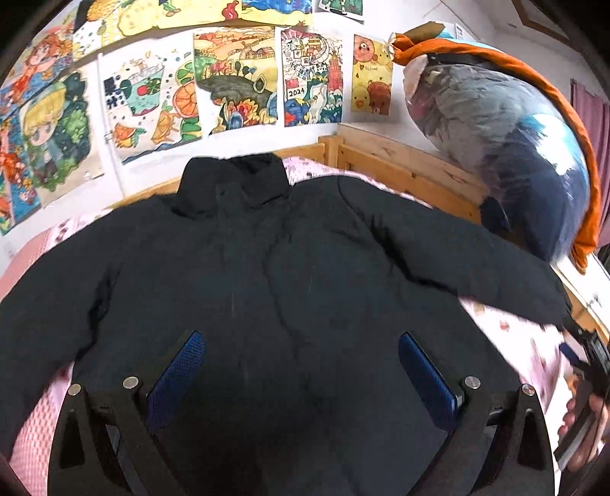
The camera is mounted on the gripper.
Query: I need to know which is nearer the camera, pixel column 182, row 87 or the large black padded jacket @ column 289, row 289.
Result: The large black padded jacket @ column 289, row 289, I think.
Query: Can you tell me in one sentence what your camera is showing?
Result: A black jacket is laid out on a bed with patterned pink bedding, with my black gripper jaws in front and colourful drawings on the wall behind.
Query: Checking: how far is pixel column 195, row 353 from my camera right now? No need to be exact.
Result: I'd estimate 0.10 m.
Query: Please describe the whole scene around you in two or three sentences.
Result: I'm facing a wooden-framed bed with pink and white patterned bedding, and a black high-collared garment is spread across it with its sleeves out to the sides. Bright drawings and paintings cover the white wall behind the bed, and a bulging clear plastic bag with something orange draped around it is at the upper right. My dark gripper jaws with blue pads are in the foreground, and a person's hand is holding another black device at the right edge.
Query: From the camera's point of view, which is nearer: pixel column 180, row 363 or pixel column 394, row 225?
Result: Closer: pixel column 180, row 363
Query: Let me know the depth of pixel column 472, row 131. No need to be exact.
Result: Close to 0.32 m.
